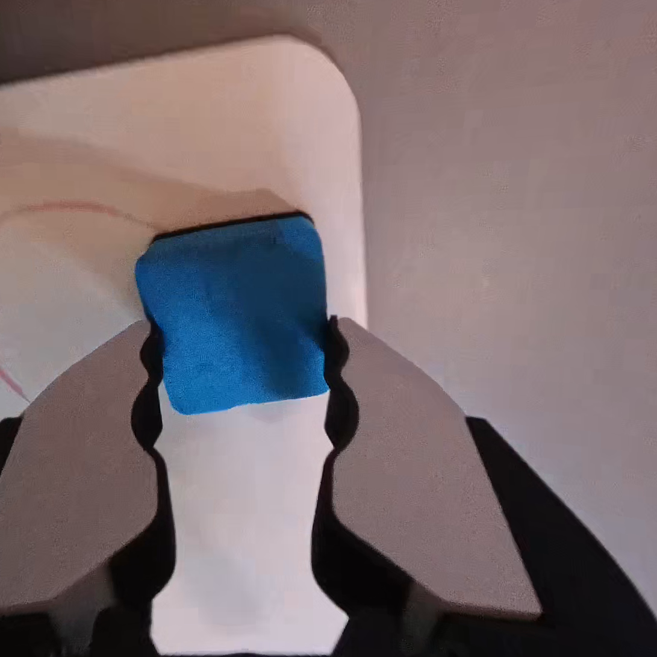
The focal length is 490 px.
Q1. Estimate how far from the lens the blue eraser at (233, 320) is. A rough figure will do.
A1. 13 cm.

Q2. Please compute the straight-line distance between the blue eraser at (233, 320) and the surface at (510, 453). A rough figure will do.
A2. 8 cm.

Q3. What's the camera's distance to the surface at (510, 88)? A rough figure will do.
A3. 14 cm.

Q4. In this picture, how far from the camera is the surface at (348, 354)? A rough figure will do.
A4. 11 cm.

